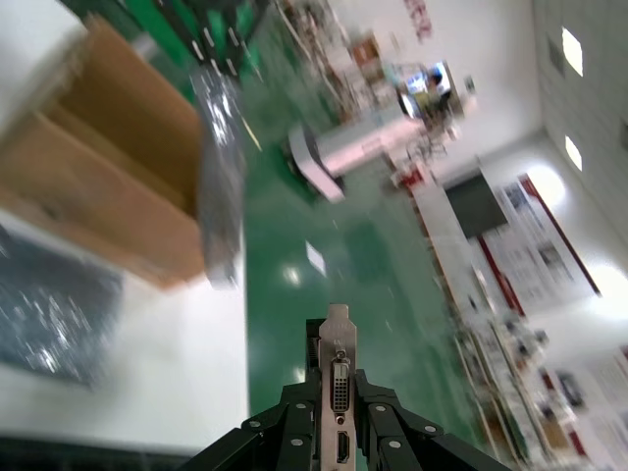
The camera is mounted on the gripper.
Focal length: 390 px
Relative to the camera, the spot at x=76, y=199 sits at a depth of 0.469 m.
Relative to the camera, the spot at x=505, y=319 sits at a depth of 6.651 m.
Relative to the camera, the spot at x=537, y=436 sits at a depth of 5.683 m.
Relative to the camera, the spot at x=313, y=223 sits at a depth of 3.415 m.
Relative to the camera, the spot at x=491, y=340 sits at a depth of 6.578 m.
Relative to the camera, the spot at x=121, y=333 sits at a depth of 0.542 m.
